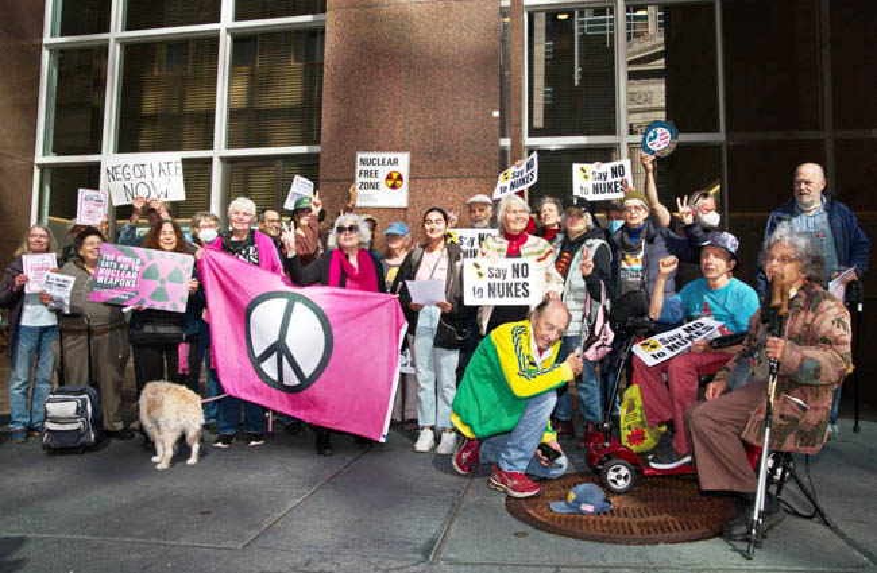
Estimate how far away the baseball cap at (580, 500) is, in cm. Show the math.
Opposite edges: (549, 504), (612, 504)
Real size ≈ 37.0 cm
Size in pixels = 612 - 549 = 63 px
Focal length ≈ 650 px
Depth = focal length · real size / size in pixels = 650 · 37.0 / 63 = 381.7 cm
